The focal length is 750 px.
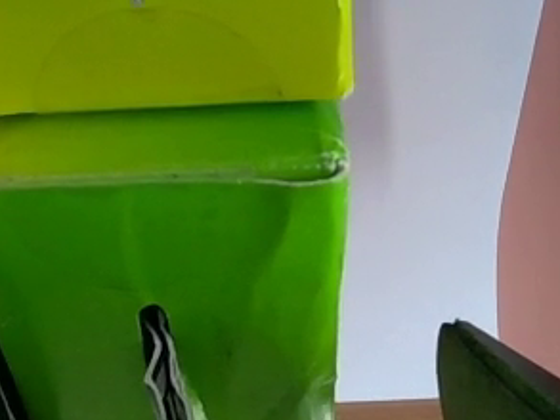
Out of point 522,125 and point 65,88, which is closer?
point 65,88

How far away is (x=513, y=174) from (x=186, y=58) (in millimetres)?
278

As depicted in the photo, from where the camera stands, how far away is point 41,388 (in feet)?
0.371

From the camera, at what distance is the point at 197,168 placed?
0.306 ft

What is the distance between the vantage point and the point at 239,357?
10.9 centimetres

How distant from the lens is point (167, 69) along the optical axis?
0.095 meters

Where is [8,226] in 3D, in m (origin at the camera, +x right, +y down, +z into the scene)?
(-0.035, 0.002, 0.097)

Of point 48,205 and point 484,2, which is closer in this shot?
point 48,205

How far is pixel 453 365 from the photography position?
0.453 feet

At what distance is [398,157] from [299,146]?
331mm

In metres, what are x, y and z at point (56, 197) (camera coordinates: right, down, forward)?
(-0.028, -0.002, 0.094)

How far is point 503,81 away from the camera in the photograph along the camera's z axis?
391 millimetres

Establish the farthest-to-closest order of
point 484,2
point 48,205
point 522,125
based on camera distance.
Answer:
1. point 484,2
2. point 522,125
3. point 48,205

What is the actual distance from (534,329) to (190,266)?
26.0 centimetres

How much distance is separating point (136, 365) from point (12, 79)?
0.145 feet

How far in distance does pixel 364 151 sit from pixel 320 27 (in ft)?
1.075

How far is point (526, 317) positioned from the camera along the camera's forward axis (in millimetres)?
334

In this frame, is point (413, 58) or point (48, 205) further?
point (413, 58)

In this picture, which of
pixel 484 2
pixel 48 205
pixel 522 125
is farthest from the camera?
pixel 484 2

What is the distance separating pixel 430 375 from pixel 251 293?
45.0 cm

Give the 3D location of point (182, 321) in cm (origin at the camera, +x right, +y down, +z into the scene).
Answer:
(-1.4, 1.6, 10.6)

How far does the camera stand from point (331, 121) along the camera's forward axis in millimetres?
99

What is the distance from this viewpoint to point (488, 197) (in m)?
0.433
